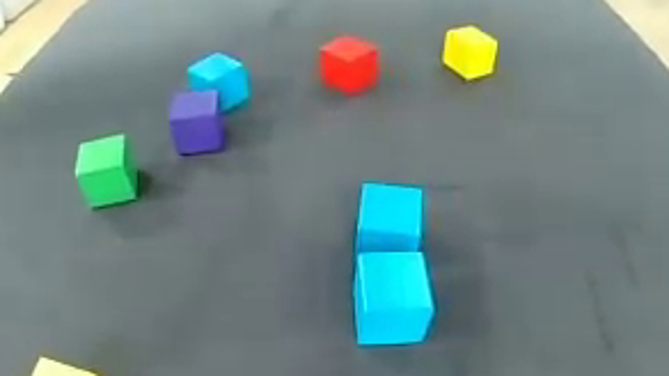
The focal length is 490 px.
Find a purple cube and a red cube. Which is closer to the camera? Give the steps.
Purple cube: at (195, 120), depth ≈ 28.9 cm
Red cube: at (349, 58), depth ≈ 32.3 cm
Depths: 28.9 < 32.3
Closer to the camera: purple cube
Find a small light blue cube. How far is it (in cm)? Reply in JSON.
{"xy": [221, 74], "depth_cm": 31.8}
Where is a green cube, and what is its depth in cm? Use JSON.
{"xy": [104, 161], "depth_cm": 26.5}
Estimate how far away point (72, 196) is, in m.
0.292
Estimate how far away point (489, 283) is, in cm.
22.9
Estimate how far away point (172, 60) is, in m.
0.397
